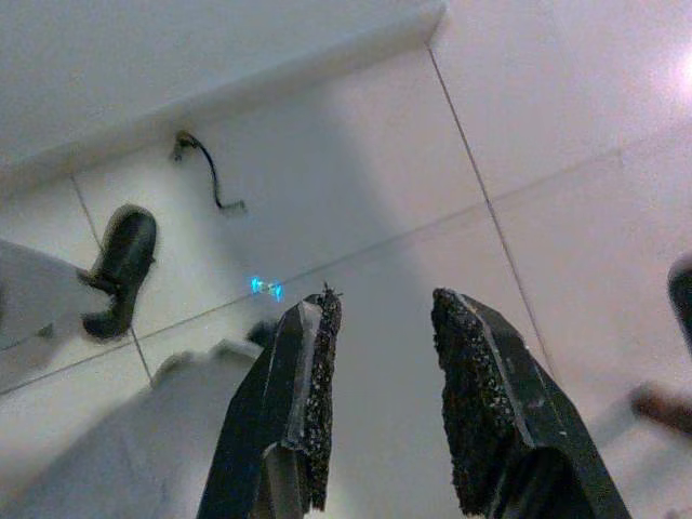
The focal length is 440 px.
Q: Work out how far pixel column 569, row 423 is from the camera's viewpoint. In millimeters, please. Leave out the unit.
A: 70
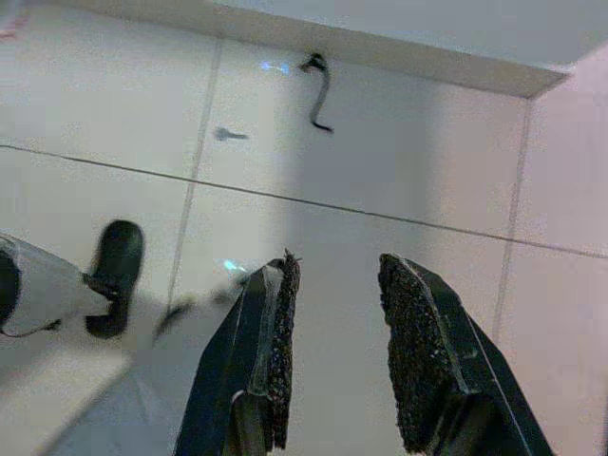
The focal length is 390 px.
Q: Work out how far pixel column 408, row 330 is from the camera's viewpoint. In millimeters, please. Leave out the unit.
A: 88
